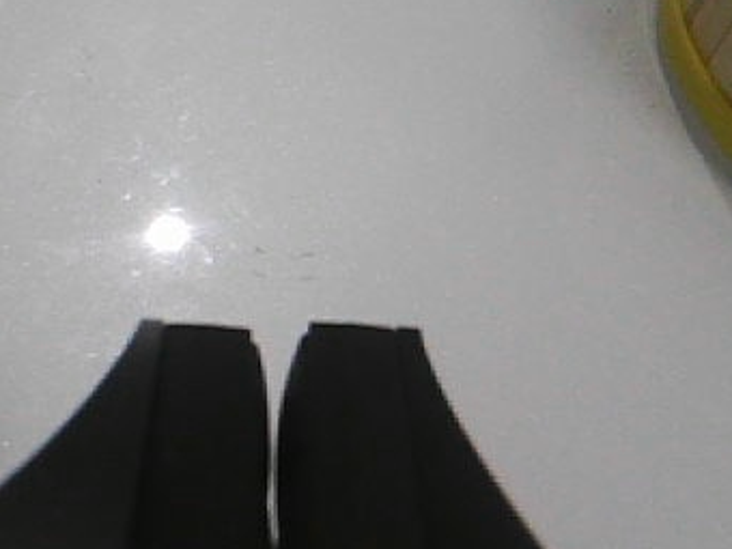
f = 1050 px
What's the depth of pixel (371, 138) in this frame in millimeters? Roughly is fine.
348
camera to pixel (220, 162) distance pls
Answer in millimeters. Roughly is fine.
333
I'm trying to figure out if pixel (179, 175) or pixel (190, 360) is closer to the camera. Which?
pixel (190, 360)
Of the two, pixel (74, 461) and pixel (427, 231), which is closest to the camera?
pixel (74, 461)
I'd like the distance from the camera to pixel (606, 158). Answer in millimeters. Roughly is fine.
361
